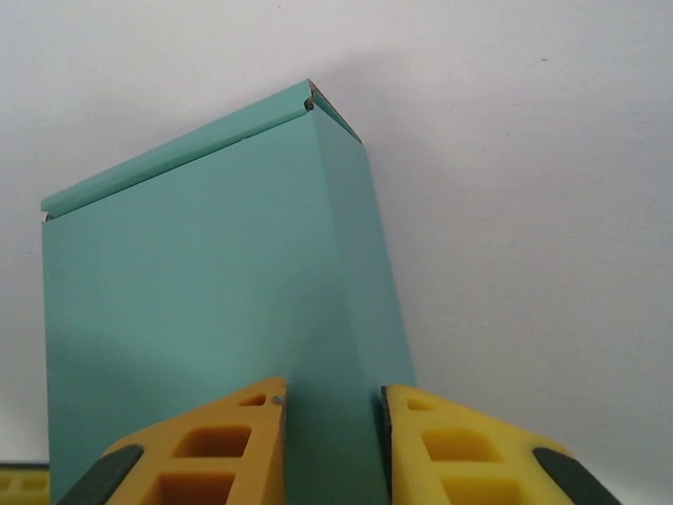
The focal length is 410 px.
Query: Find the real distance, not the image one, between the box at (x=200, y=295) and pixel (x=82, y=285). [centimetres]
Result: The box at (x=200, y=295) and pixel (x=82, y=285) are 4.7 cm apart.
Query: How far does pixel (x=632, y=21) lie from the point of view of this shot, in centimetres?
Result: Relative to the camera, pixel (x=632, y=21) sits at a depth of 11.1 cm.
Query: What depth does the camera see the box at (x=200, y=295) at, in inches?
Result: The box at (x=200, y=295) sits 4.3 in from the camera.
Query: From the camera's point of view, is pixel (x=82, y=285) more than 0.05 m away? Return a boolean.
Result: True
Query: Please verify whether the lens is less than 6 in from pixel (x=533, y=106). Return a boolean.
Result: True
